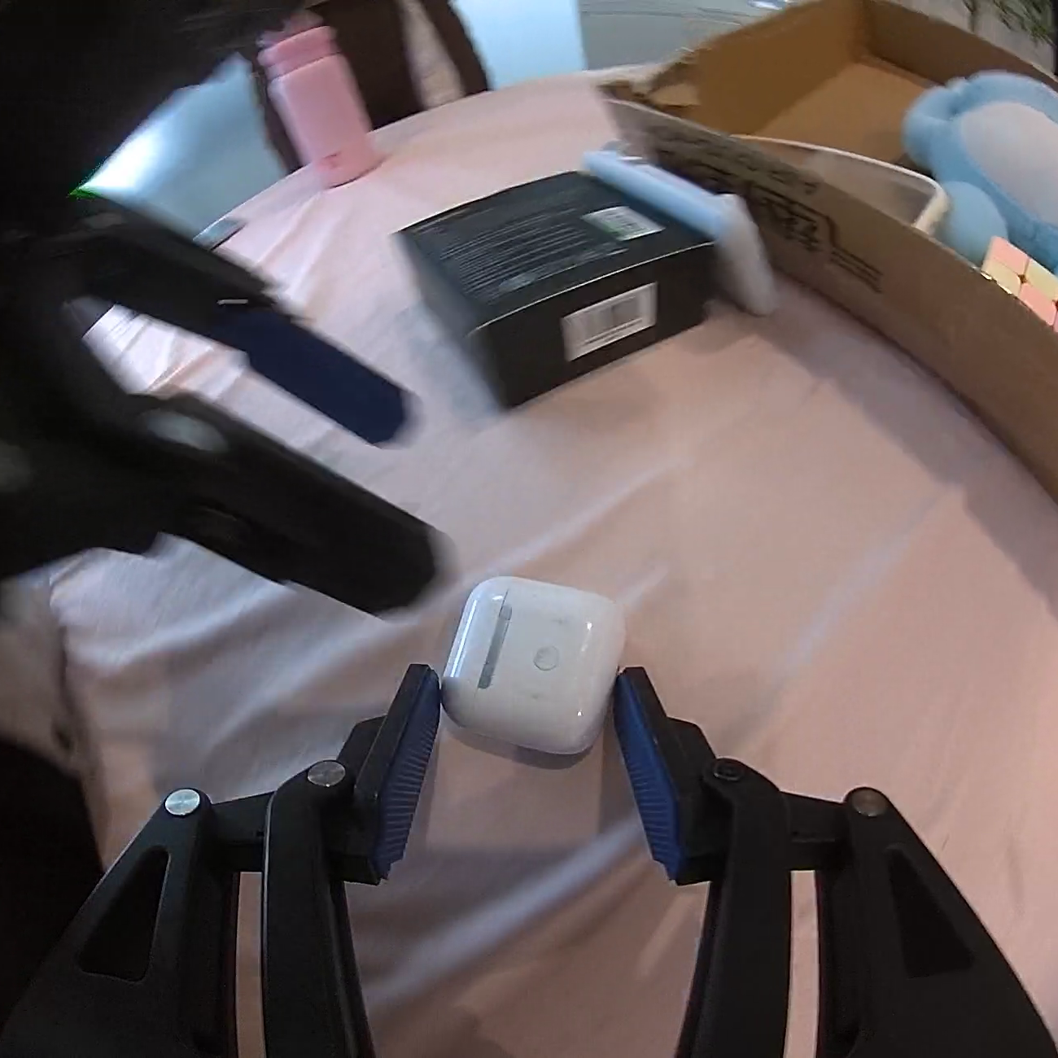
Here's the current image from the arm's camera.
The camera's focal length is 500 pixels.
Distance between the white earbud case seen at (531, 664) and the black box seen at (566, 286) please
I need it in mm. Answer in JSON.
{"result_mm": 121}

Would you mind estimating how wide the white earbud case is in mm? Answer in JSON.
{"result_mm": 41}

